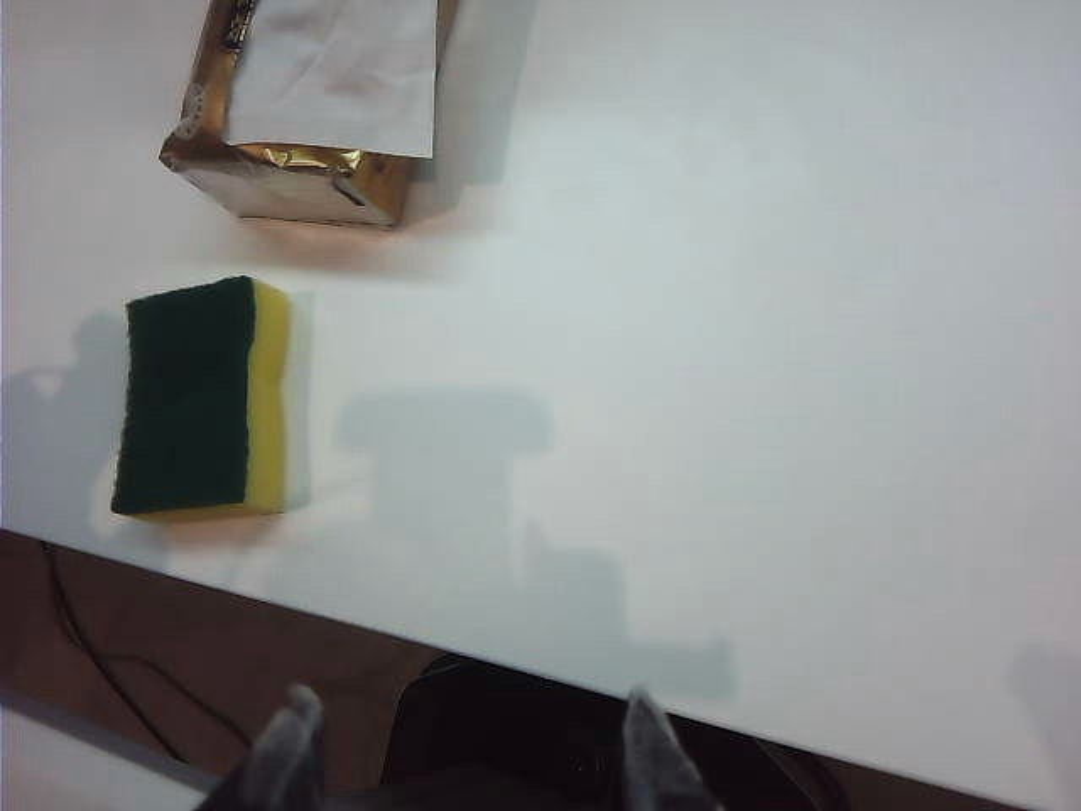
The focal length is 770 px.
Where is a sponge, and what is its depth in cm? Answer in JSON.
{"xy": [205, 423], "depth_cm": 33.6}
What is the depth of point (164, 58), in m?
0.439
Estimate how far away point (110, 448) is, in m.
0.390
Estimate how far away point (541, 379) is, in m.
0.316
